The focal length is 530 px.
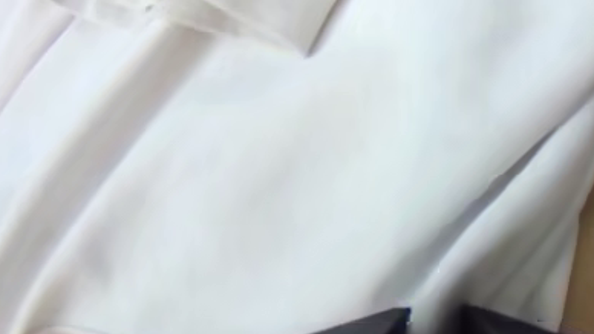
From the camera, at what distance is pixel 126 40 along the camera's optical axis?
0.545 feet

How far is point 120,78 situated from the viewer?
151mm

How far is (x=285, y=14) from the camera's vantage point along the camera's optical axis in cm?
12.7

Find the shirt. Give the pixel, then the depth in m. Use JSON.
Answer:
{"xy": [317, 183], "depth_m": 0.122}

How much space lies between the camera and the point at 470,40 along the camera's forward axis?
0.104 m

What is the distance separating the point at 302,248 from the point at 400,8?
0.196 ft

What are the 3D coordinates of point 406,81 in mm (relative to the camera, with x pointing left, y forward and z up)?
(-23, 112, 19)

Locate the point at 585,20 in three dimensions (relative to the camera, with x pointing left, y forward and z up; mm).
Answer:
(-56, 91, 30)

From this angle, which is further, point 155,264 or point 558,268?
point 155,264

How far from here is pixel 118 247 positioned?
0.151 m

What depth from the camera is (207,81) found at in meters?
0.143

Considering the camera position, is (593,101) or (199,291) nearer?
(593,101)

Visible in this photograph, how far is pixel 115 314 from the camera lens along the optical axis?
0.152 metres

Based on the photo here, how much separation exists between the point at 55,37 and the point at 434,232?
16.6 cm

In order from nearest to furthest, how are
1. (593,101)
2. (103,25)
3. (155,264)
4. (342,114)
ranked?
(593,101), (342,114), (155,264), (103,25)

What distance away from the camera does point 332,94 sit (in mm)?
122

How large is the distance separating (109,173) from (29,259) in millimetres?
47
